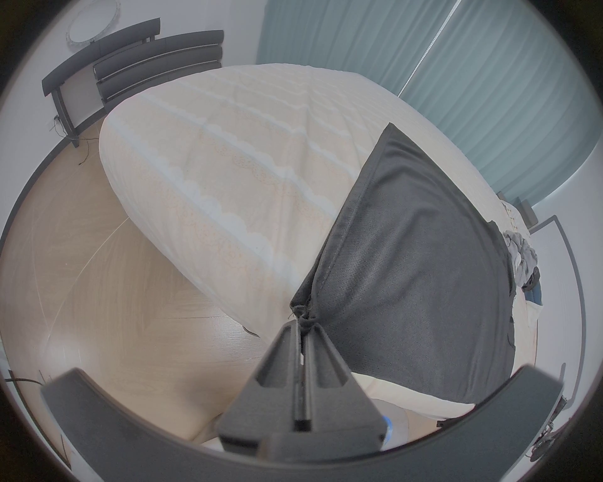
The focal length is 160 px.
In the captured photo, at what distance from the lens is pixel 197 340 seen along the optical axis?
39.9 centimetres

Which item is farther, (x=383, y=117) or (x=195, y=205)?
(x=383, y=117)

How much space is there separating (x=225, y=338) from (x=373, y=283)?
1.624ft

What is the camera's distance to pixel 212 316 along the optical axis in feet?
1.467

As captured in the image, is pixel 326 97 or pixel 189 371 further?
pixel 189 371

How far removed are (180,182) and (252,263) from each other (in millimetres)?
107

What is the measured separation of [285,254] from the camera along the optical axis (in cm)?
13.0

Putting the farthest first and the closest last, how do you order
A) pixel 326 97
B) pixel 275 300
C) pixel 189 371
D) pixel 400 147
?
pixel 189 371
pixel 326 97
pixel 400 147
pixel 275 300

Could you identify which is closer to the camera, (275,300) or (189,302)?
(275,300)

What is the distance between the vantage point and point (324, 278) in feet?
0.398

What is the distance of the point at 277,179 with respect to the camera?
156 millimetres

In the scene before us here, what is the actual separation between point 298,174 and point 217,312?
48.9cm

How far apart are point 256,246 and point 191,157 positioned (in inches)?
4.80

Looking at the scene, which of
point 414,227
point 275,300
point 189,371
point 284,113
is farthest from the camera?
point 189,371

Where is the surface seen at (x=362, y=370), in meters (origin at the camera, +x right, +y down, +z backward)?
(0.053, 0.111, -0.111)

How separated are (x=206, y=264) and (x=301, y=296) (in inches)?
3.14

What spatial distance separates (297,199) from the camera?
0.153 metres

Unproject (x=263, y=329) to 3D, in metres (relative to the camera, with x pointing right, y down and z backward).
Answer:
(-0.031, 0.073, -0.124)

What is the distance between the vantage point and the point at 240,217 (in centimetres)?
13.2

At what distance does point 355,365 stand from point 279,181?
0.181 meters

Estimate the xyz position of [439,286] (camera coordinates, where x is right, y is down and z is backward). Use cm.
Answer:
(15.7, 5.2, -14.5)

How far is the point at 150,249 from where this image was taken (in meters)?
0.459

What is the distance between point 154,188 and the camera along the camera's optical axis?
124 mm
